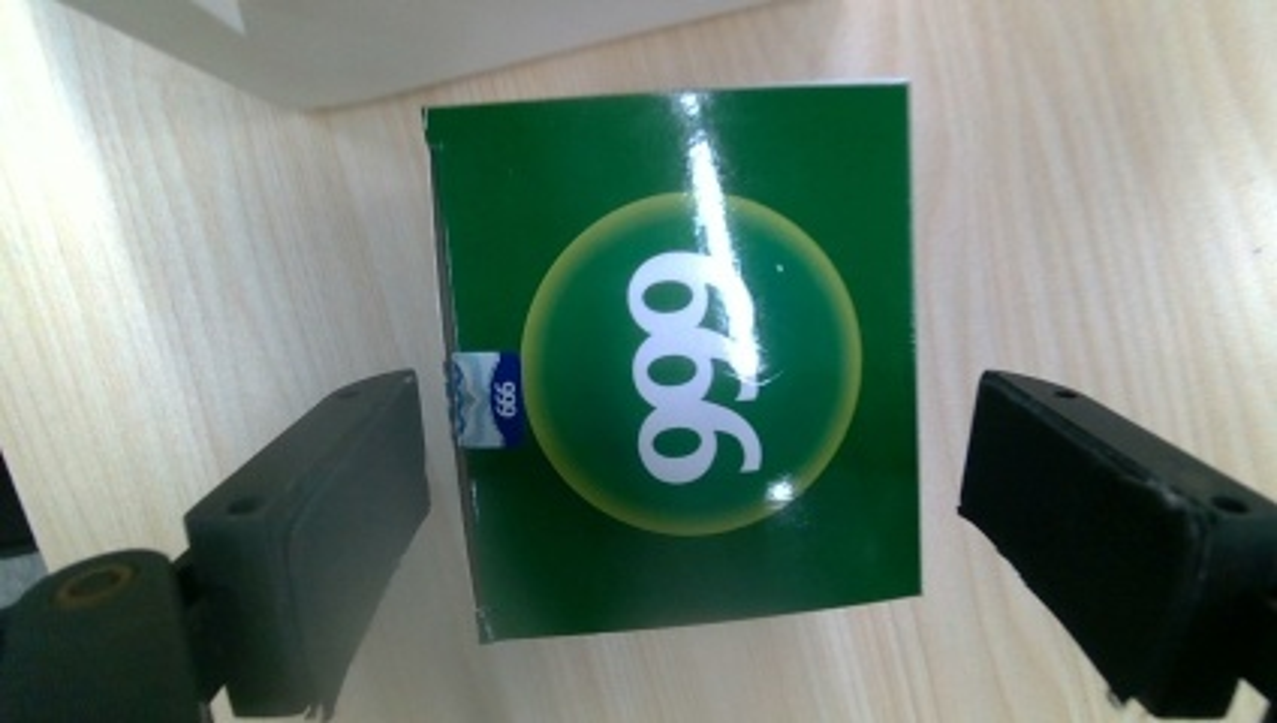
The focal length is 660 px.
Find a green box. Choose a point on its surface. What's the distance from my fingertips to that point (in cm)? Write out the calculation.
Where the fingertips would meet: at (689, 399), depth ≈ 11.2 cm
Green box: at (676, 224), depth ≈ 10.2 cm
Ahead = object depth - fingertip depth = 10.2 - 11.2 = -1.0 cm
Right of the fingertips ≈ -0.3 cm
Down from the fingertips ≈ -2.8 cm
Distance = √(ahead² + right² + down²) = √((-1.0)² + (-0.3)² + (-2.8)²) = 3.0 cm
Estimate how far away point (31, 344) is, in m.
0.170
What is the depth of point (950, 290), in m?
0.182
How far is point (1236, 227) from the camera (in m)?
0.183
